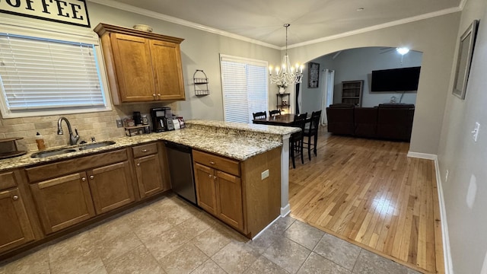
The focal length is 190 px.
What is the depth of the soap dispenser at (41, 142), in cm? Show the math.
Edges: (38, 131), (42, 150)
Actual span ≈ 22.4 cm
Span in the image = √((42 − 38)² + (150 − 131)²) = 19 px
Depth = focal length × actual span / span in the image = 190 × 22.4 / 19 = 224.0 cm
